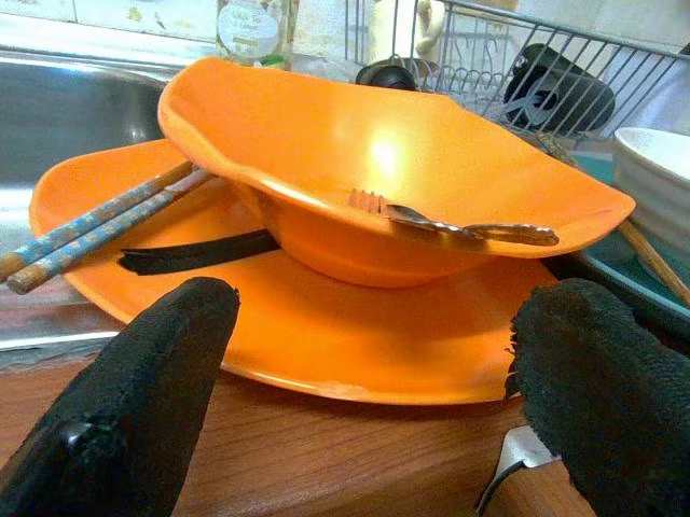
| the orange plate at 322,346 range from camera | 0.149 m |
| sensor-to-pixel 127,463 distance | 0.059 m |
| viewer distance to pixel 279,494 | 0.115 m |
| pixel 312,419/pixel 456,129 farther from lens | pixel 456,129 |
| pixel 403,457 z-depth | 0.131 m |
